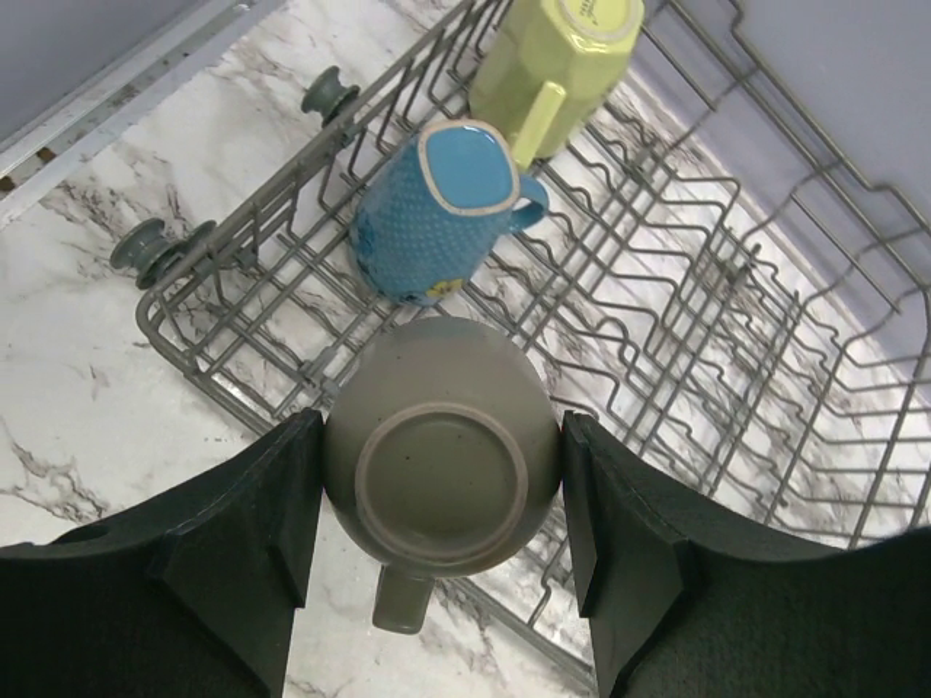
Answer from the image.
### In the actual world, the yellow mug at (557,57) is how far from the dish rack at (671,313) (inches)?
Approximately 8.7 in

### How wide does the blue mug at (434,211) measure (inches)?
Approximately 2.7 in

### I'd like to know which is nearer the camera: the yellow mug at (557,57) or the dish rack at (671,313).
The yellow mug

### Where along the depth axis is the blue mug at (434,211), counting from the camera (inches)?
Approximately 10.6 in

